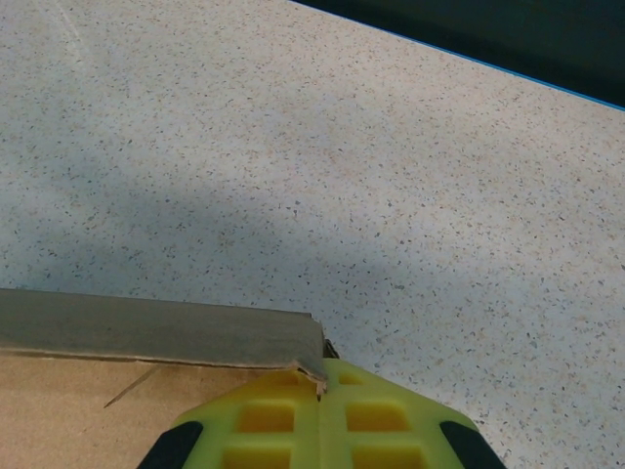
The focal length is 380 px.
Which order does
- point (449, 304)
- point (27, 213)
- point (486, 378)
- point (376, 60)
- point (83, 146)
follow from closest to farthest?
1. point (486, 378)
2. point (449, 304)
3. point (27, 213)
4. point (83, 146)
5. point (376, 60)

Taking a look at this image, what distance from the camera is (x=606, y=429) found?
0.245 meters

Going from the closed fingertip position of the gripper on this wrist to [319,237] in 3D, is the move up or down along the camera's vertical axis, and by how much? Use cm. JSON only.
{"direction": "up", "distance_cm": 3.5}

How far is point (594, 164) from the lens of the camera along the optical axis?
34.9cm

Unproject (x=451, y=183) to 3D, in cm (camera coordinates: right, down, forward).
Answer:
(12.1, -4.9, 33.6)

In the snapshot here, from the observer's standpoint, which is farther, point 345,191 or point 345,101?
point 345,101

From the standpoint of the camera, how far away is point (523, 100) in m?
0.387

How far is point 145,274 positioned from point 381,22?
39.0 cm

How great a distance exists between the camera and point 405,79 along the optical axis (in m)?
0.398

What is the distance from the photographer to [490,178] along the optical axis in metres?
0.340

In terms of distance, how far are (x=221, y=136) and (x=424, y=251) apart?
21.1 centimetres

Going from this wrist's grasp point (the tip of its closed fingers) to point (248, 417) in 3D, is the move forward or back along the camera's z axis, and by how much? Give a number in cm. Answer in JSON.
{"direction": "back", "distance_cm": 2.2}

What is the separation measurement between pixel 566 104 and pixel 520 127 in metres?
0.065

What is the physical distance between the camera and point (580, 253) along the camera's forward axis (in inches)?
12.03

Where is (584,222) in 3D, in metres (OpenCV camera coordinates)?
(0.228, -0.014, 0.319)

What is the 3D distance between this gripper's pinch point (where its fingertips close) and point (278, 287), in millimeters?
197

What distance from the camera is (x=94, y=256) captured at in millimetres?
297

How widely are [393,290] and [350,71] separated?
0.803 ft

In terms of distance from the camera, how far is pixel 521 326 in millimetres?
277

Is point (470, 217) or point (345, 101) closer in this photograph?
point (470, 217)

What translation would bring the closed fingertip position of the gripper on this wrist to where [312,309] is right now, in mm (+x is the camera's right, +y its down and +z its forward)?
(-3, 17, 187)

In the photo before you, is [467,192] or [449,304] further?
[467,192]

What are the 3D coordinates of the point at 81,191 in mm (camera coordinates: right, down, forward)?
(-200, -40, 326)

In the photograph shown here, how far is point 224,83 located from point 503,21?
0.296m

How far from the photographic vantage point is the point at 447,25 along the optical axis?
1.390 feet

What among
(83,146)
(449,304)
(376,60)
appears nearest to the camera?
(449,304)

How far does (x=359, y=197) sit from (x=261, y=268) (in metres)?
0.103
